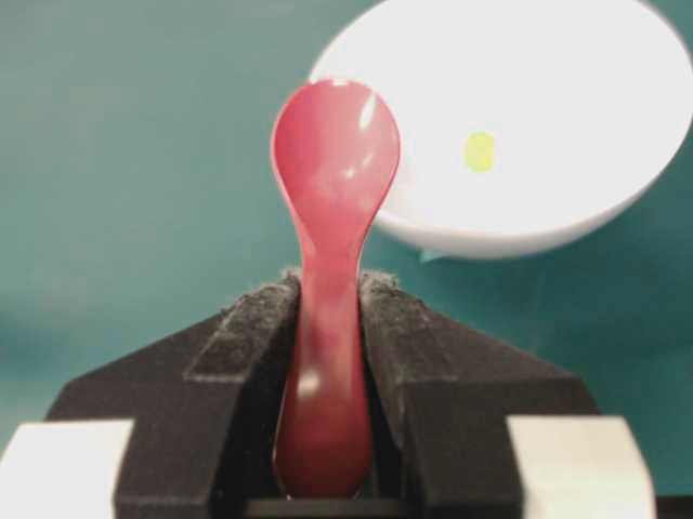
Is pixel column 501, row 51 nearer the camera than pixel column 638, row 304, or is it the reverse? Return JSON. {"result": "pixel column 638, row 304"}
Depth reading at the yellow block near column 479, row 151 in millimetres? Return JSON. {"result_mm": 333}
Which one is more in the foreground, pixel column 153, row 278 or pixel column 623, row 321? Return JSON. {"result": "pixel column 623, row 321"}
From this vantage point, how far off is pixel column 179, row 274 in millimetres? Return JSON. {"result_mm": 343}
